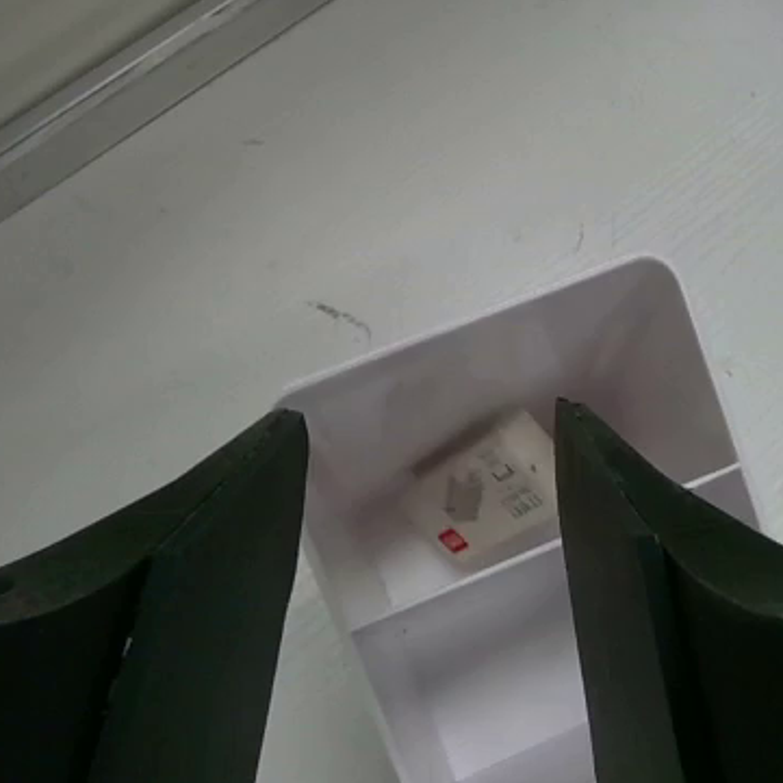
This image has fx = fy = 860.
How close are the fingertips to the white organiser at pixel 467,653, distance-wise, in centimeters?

15.8 cm

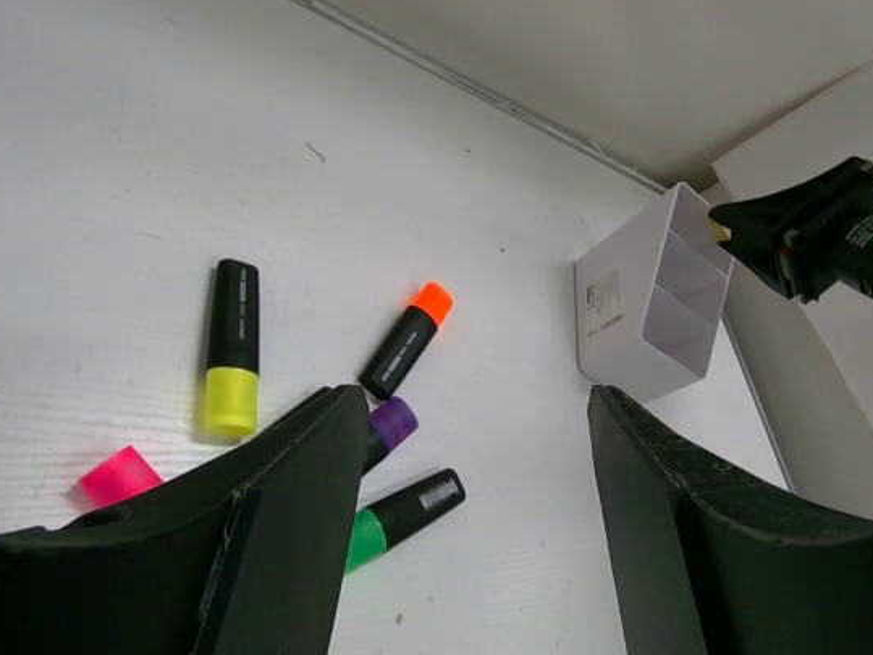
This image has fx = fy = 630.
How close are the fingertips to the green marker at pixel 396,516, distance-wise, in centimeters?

23.5 cm

